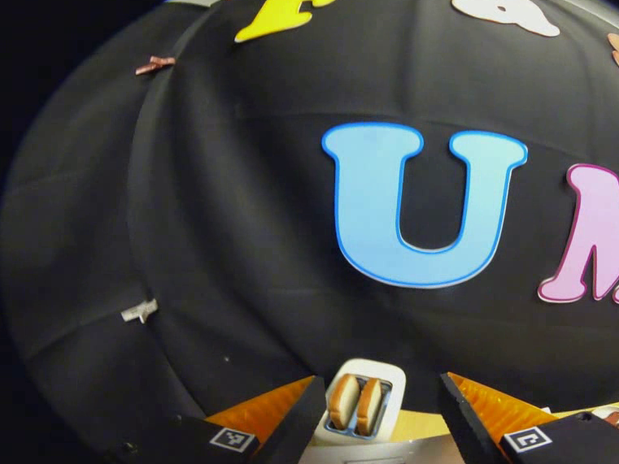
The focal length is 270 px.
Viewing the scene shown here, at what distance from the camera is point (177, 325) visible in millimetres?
476

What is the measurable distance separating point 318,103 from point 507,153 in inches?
9.57

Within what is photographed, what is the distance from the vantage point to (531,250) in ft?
0.84

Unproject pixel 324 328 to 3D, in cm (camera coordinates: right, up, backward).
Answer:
(2.0, -18.4, -41.0)

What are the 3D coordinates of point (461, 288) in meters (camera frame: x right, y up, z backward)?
(0.210, -0.088, -0.310)

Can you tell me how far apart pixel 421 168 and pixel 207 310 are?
0.46m

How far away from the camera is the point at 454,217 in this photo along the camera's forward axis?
0.29m

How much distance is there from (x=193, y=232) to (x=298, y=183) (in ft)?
0.70

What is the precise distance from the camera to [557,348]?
9.89 inches

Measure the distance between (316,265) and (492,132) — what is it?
0.32 m

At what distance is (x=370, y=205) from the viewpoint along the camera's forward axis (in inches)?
12.89

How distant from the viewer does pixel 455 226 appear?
29.3cm

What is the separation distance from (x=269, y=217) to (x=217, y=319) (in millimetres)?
256

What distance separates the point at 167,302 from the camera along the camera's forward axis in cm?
47.0

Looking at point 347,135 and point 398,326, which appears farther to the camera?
point 398,326

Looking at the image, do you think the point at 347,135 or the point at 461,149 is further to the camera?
the point at 347,135

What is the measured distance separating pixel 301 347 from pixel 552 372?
50.2 cm

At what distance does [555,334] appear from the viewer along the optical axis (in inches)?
10.00

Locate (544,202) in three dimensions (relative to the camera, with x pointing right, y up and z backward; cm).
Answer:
(29.1, 5.5, -22.9)

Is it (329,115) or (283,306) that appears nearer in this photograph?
(329,115)

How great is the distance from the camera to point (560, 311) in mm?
245
